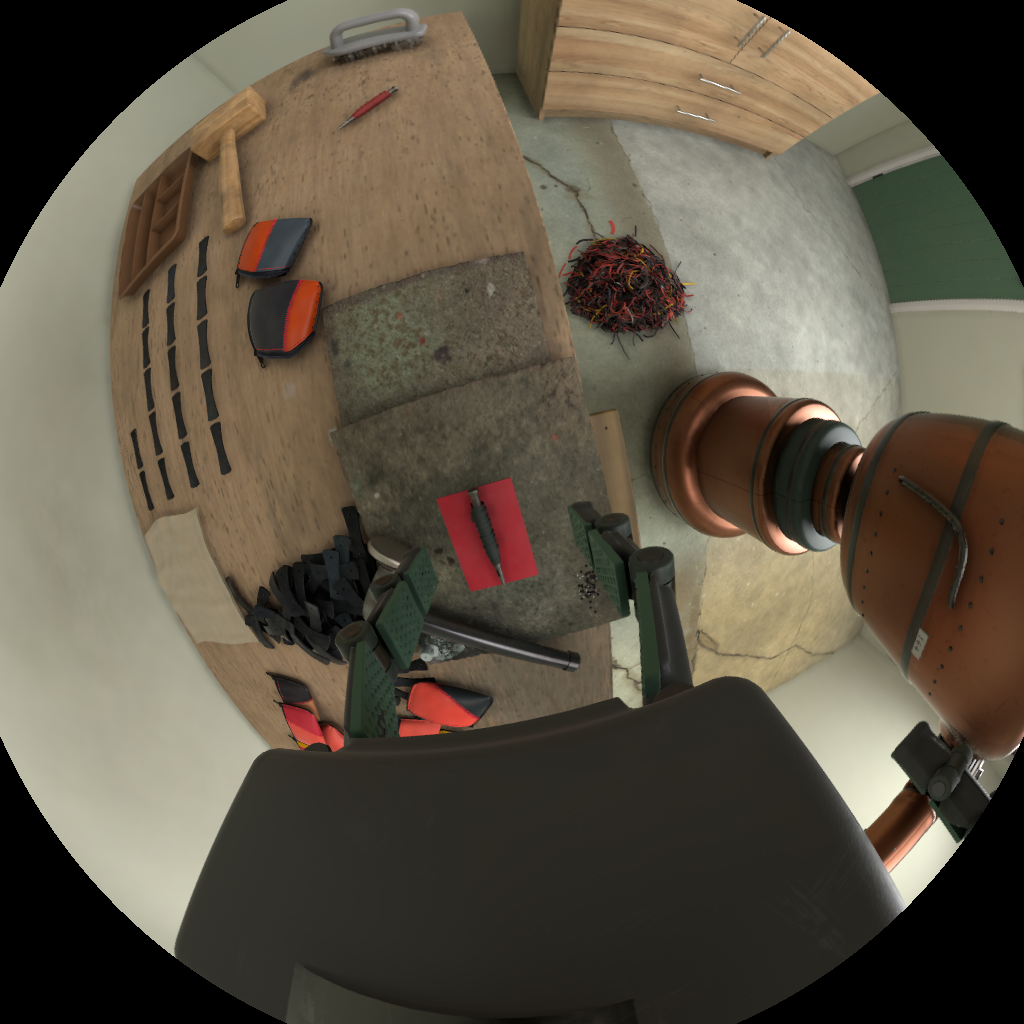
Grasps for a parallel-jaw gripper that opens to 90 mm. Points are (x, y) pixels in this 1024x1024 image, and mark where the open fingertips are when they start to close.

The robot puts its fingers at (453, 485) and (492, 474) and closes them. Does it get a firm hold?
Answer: No

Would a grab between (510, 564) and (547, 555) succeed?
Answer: No

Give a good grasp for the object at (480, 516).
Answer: [[469, 541], [507, 532]]

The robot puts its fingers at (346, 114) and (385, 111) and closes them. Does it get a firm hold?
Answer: Yes

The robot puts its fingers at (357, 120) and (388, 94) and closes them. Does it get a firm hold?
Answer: No

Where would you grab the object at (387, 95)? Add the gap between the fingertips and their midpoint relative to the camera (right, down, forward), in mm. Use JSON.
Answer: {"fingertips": [[356, 105], [390, 108]], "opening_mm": 59, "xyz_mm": [-173, -504, 165]}

